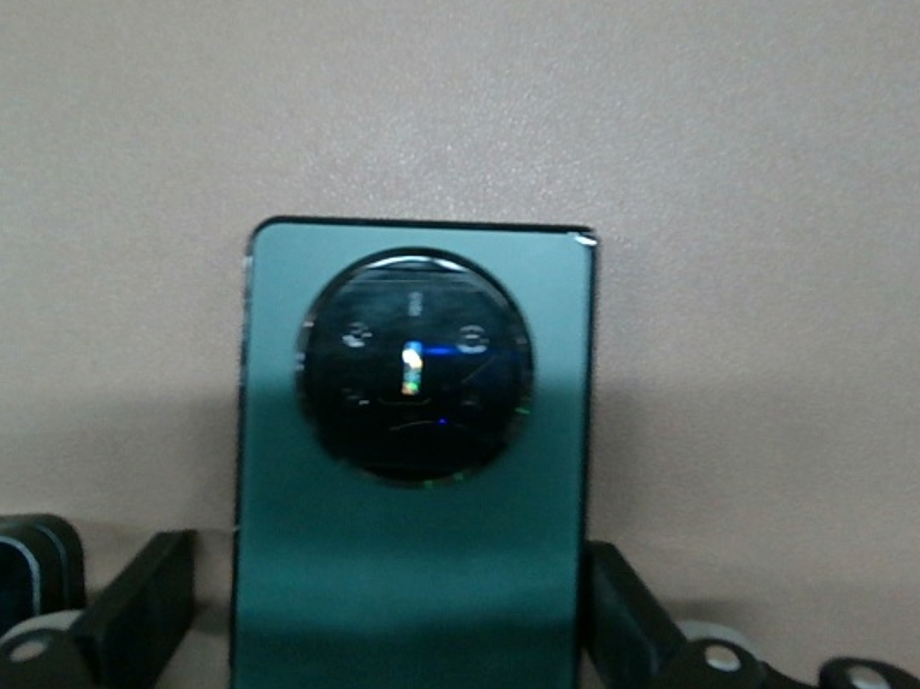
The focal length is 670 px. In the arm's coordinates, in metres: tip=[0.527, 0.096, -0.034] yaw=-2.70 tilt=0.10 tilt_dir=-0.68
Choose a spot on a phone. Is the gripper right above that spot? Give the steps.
Phone: at (415, 351)
Spot straight below the gripper: (388, 549)
Error right in the image ~ 0.010 m
Error up in the image ~ 0.053 m
Image right, in the arm's axes = (cos(yaw), sin(yaw)) = (cos(-2.70), sin(-2.70)) = (-0.904, -0.427)
Image up, in the arm's axes = (-sin(yaw), cos(yaw)) = (0.427, -0.904)
Move = error right * image right + error up * image up = 0.010 * (-0.904, -0.427) + 0.053 * (0.427, -0.904) = (0.014, -0.052) m
New position = tip + move = (0.527, 0.096) + (0.014, -0.052) = (0.541, 0.044) m
Distance to move = sqrt(0.014**2 + (-0.052)**2) = 0.054 m
Lined up (within 0.02 m)? 0.054 >= 0.02, so no
